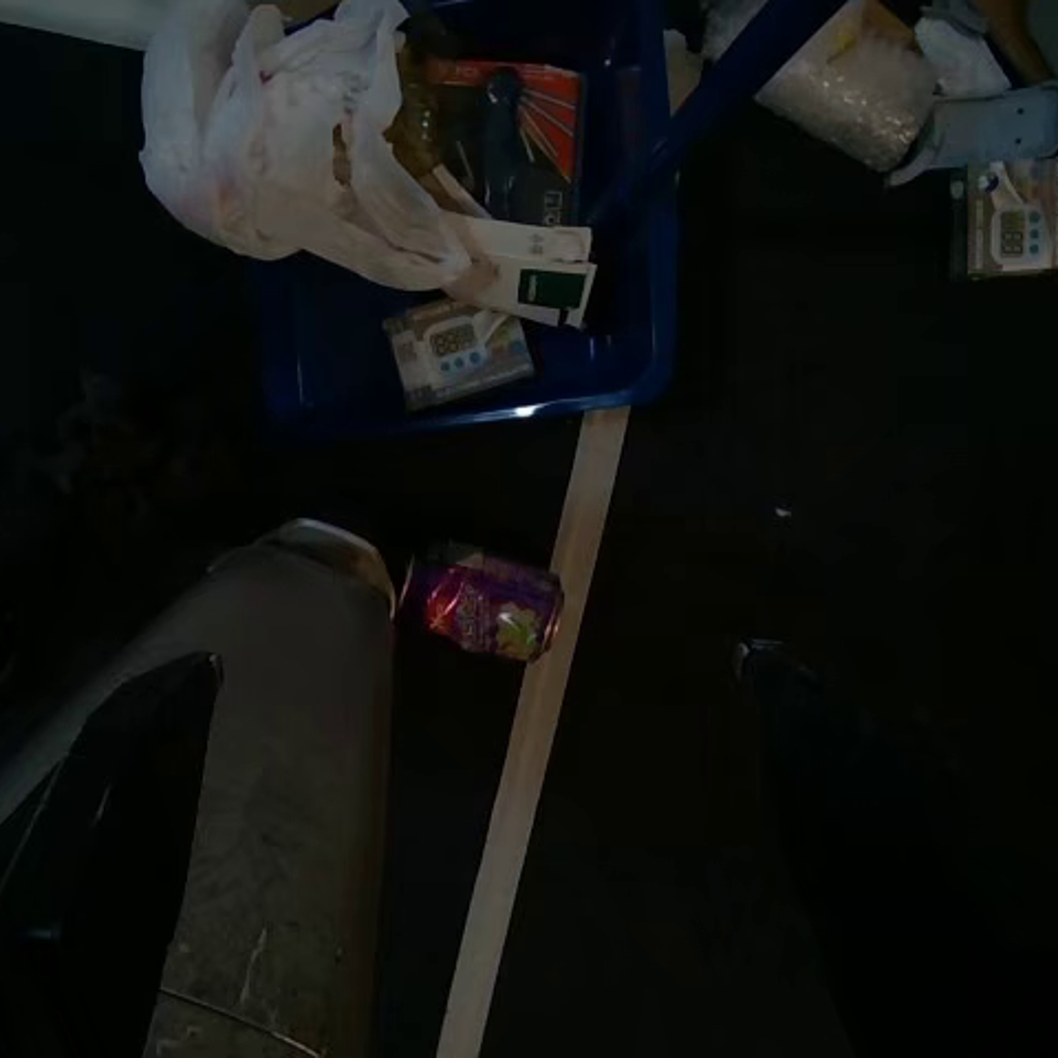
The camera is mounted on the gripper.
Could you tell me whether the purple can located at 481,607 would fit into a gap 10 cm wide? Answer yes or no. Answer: Yes.
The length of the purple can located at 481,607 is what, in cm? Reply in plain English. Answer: It comes to about 10.4 cm.
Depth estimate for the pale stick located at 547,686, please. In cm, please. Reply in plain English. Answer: 63.5 cm or so.
